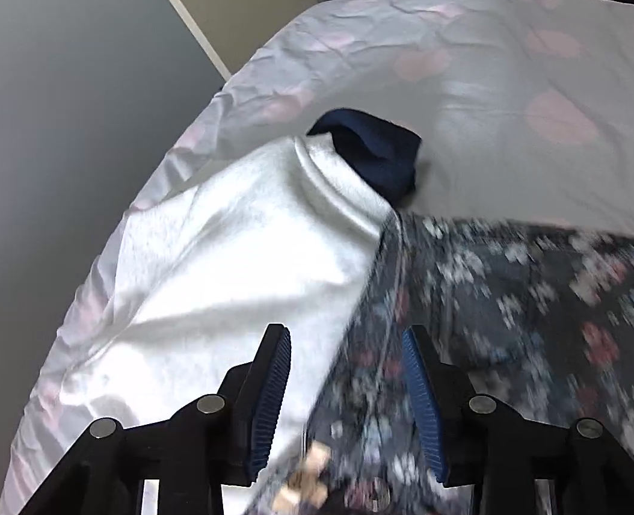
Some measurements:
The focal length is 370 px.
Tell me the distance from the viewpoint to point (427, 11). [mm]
441 mm
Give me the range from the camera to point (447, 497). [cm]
16.3 cm
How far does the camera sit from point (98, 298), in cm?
41.6 cm
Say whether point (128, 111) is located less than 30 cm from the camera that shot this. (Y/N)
N
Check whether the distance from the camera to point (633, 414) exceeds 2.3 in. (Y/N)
Y
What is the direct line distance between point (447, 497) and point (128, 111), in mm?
954 mm
